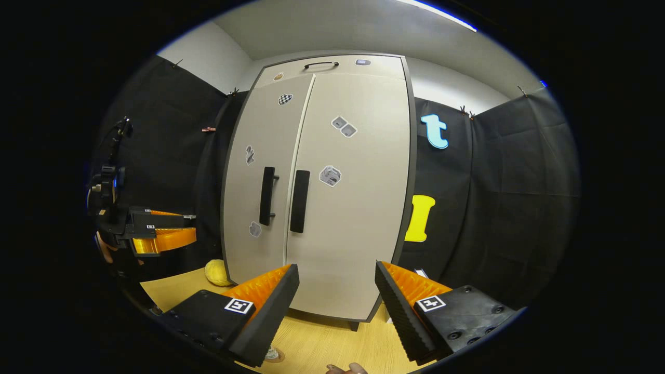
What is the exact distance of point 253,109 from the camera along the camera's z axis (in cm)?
43.3

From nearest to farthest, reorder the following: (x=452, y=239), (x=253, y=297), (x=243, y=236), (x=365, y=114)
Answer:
(x=253, y=297), (x=365, y=114), (x=243, y=236), (x=452, y=239)

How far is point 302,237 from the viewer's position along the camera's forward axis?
15.19 inches

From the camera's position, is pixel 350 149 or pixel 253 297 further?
pixel 350 149

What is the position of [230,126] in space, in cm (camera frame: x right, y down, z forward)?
(-73.6, -52.5, 93.6)

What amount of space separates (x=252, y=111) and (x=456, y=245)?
136.4 centimetres

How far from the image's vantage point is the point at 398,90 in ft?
1.117

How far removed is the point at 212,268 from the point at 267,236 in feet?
1.526

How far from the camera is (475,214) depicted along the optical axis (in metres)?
0.760

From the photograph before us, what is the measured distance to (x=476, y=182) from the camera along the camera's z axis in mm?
784

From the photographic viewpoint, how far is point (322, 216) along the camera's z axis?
0.377m

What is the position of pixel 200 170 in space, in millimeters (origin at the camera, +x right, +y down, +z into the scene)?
(-942, -170, 894)

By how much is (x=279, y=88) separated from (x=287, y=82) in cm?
3.4

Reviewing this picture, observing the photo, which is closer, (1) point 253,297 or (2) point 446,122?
(1) point 253,297

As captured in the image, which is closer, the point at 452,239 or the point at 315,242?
the point at 315,242

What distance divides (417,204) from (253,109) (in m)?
0.993

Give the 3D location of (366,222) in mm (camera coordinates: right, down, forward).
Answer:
(72, 78, 358)

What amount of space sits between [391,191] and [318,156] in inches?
7.50

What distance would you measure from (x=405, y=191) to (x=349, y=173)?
5.20 inches

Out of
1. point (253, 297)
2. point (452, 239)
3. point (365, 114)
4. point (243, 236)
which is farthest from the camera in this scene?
point (452, 239)

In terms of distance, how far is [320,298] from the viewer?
0.378 m

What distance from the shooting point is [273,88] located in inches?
16.63

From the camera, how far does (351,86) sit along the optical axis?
0.368 m
